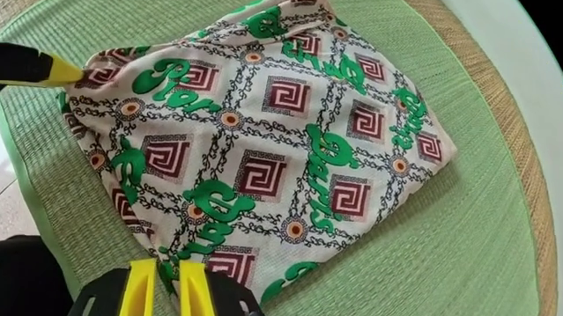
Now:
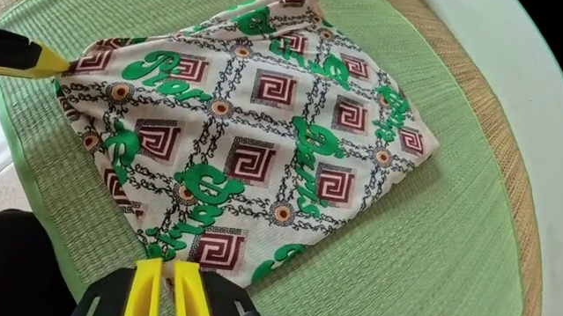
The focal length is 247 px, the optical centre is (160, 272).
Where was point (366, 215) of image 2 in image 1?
[380, 228]
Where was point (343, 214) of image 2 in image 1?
[357, 228]
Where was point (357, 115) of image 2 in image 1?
[373, 122]
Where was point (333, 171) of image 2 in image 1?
[348, 182]
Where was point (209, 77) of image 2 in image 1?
[219, 86]
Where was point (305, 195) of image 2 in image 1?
[318, 209]
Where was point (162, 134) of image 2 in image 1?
[170, 149]
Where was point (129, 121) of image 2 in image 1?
[136, 137]
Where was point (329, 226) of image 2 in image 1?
[342, 242]
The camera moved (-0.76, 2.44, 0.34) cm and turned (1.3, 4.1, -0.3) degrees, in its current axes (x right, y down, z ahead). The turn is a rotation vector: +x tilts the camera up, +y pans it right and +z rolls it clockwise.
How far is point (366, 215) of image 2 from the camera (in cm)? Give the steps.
Match in image 1: (380, 228)
Lens distortion: too large to triangulate
Estimated depth ≈ 23.4 cm
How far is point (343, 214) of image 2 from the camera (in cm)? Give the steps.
Match in image 1: (357, 228)
Lens distortion: too large to triangulate
Estimated depth ≈ 23.4 cm
